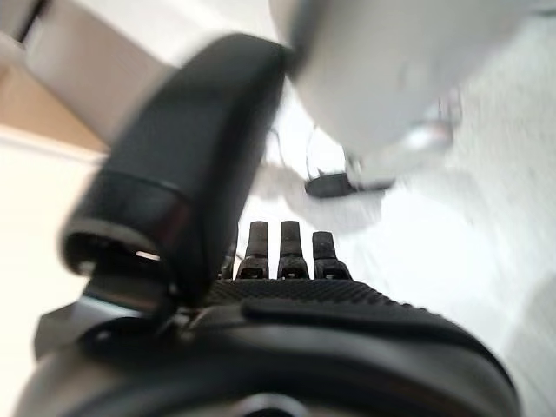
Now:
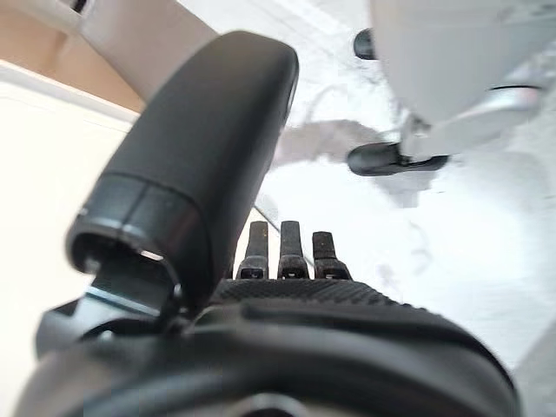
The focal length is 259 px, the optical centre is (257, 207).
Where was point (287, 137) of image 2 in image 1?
hidden
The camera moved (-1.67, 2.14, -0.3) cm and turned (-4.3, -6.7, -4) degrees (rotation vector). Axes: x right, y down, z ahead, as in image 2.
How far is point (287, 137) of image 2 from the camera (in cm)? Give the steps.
In image 1: hidden, so can't triangulate
Estimated depth ≈ 59.6 cm
